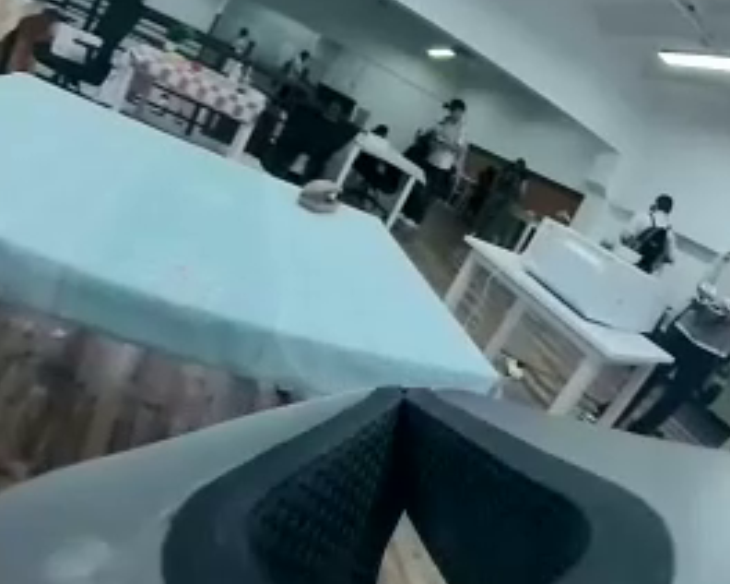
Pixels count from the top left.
Taking depth into account, what's the distance between the spot at (170, 275) and the spot at (26, 261)? Report lengths in m.

0.184 m

Check if the spot at (26, 261) is closer to camera than the spot at (551, 156). Return a boolean.

true

What's the distance to the spot at (156, 280) from the camera position? Report lengths in m.

0.530 m

